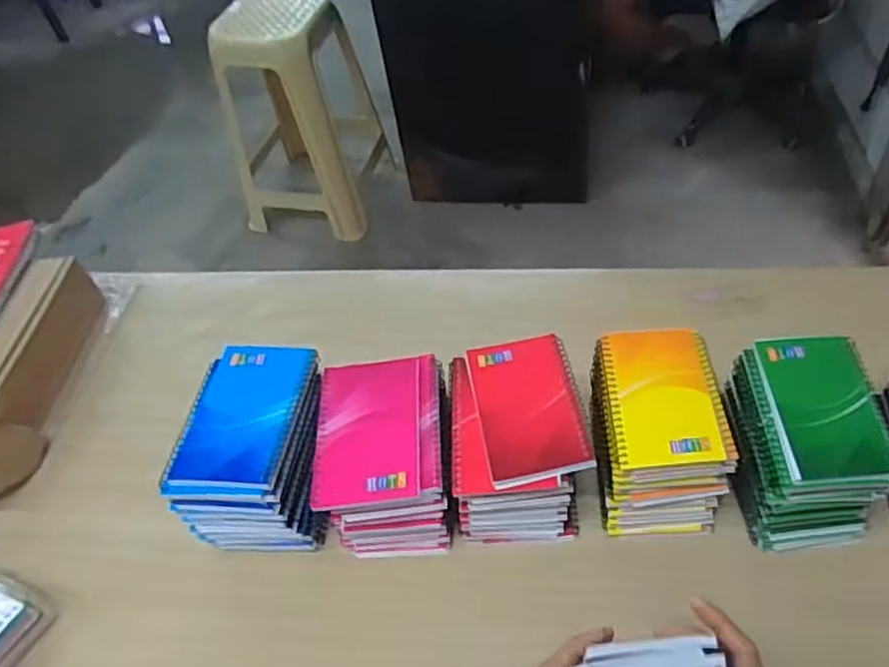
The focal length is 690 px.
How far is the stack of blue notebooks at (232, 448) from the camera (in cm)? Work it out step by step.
Edge pixels: (240, 344), (240, 550)
True size ≈ 17.6 cm
Size in pixels = 550 - 344 = 206 px
Depth = focal length * true size / size in pixels = 690 * 17.6 / 206 = 59.0 cm
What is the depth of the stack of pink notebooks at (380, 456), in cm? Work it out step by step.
Edge pixels: (380, 360), (380, 556)
True size ≈ 16.6 cm
Size in pixels = 556 - 360 = 196 px
Depth = focal length * true size / size in pixels = 690 * 16.6 / 196 = 58.4 cm
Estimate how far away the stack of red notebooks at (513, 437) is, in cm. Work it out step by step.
Edge pixels: (522, 339), (522, 541)
True size ≈ 17.1 cm
Size in pixels = 541 - 339 = 202 px
Depth = focal length * true size / size in pixels = 690 * 17.1 / 202 = 58.4 cm
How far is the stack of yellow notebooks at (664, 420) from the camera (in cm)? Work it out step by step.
Edge pixels: (664, 328), (664, 534)
True size ≈ 17.5 cm
Size in pixels = 534 - 328 = 206 px
Depth = focal length * true size / size in pixels = 690 * 17.5 / 206 = 58.6 cm
